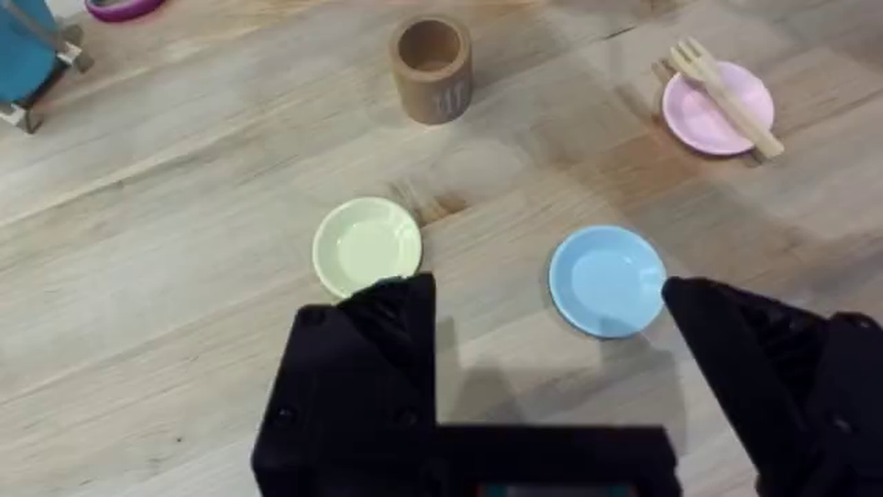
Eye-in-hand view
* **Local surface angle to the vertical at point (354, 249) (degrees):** 89°
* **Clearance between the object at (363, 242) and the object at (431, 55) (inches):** 2.7 inches
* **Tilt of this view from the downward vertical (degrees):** 17°
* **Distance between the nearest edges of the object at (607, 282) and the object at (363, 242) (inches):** 3.6 inches
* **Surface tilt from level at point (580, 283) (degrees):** 2°
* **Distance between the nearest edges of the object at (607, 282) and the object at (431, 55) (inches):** 4.9 inches
